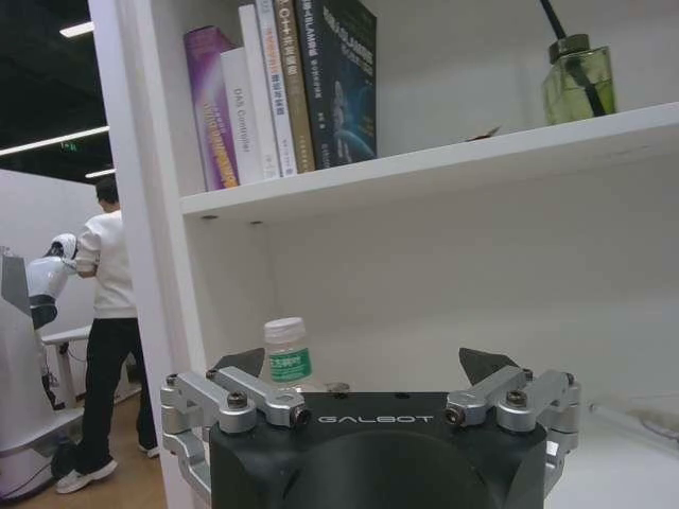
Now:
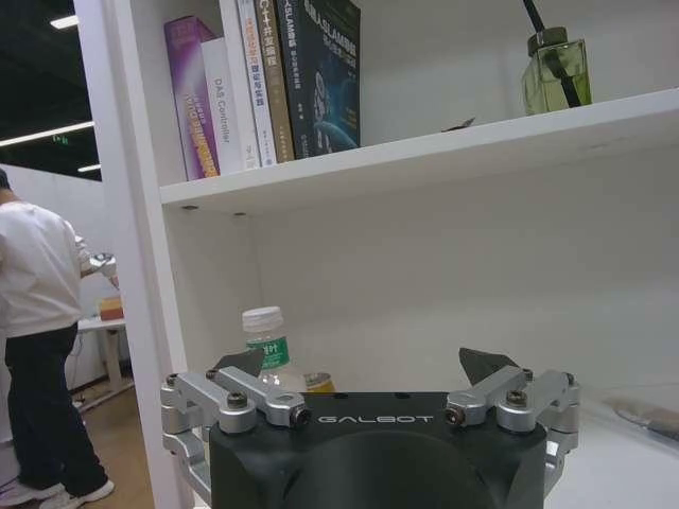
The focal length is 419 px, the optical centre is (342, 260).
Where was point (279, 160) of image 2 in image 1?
[299, 170]
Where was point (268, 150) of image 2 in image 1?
[289, 159]
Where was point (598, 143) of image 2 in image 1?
[622, 151]
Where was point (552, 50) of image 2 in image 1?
[574, 57]
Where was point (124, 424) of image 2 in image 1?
[132, 430]
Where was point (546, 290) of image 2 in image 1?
[566, 298]
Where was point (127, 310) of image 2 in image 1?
[142, 317]
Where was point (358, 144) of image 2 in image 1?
[375, 153]
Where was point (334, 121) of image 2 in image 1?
[352, 129]
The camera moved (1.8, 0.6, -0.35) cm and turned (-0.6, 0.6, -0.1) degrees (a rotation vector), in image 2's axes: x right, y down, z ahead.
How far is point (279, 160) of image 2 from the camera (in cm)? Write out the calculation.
Same point in image 1: (299, 170)
Lens distortion: small
With the camera's turn undone = (299, 170) rotated by (0.6, -0.6, 0.1) degrees = (295, 165)
Parallax in x = 295 - 279 = 16 px
Pixels from centre = 295 - 342 = -47 px
Depth = (focal length · move right - pixels from centre · move ahead) / parallax = (419 · 1.8 - (-47) · (-0.35)) / 16 = (754.2 - 16.45) / 16 = 737.75 / 16 = 46.1 cm
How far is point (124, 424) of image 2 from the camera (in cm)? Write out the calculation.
Same point in image 1: (132, 430)
Lens distortion: small
With the camera's turn undone = (132, 430) rotated by (0.6, -0.6, 0.1) degrees = (127, 425)
Parallax in x = 127 - 124 = 3 px, too small to triangulate
Estimated depth ≈ 286.7 cm
